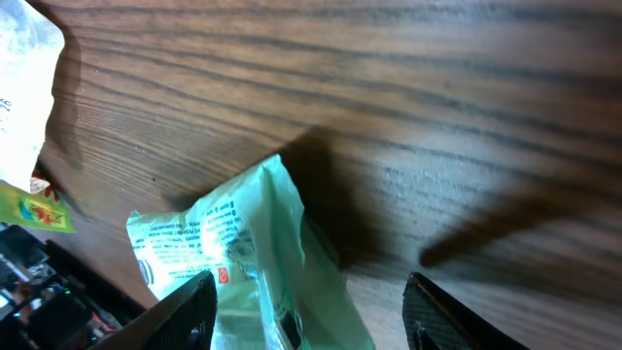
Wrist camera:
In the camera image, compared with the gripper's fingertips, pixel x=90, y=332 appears lower.
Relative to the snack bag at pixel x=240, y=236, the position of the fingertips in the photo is lower.
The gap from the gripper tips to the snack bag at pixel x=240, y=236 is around 2.6 centimetres.
